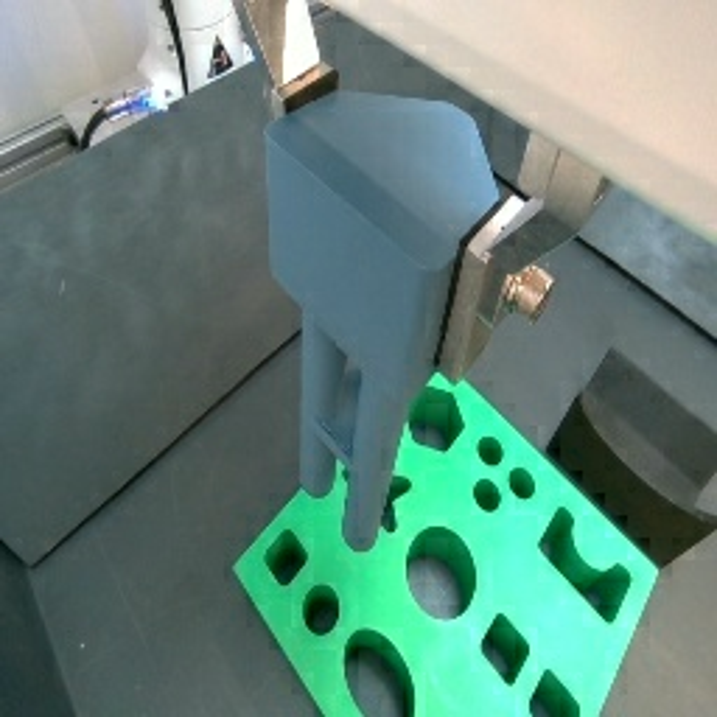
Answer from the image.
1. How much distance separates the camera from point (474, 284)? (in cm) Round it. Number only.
12
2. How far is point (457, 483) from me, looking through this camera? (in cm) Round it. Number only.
36
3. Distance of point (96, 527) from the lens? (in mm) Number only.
387
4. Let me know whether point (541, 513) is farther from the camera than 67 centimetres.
No
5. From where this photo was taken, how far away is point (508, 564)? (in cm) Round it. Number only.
33
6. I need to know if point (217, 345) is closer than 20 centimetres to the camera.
No
